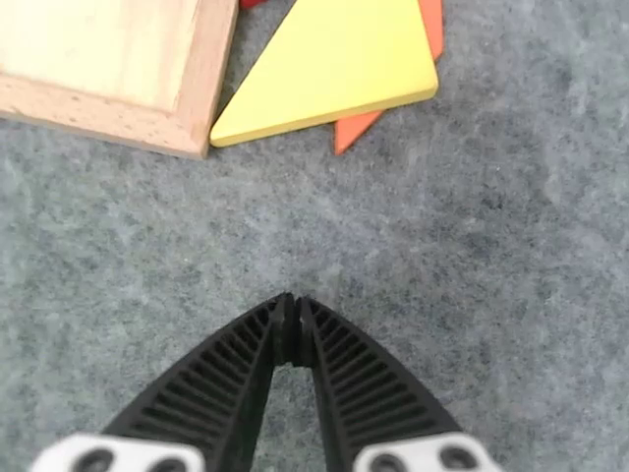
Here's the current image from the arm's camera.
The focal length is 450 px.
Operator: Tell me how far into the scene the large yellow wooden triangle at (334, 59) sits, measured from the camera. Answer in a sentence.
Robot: From where the picture was taken, the large yellow wooden triangle at (334, 59) is about 0.138 metres away.
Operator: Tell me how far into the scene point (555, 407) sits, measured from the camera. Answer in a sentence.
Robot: From where the picture was taken, point (555, 407) is about 0.148 metres away.
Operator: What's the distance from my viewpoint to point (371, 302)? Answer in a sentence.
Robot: In camera coordinates, point (371, 302) has a depth of 0.140 metres.
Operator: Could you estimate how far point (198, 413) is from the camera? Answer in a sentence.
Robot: From the viewpoint of this photo, point (198, 413) is 0.086 metres away.
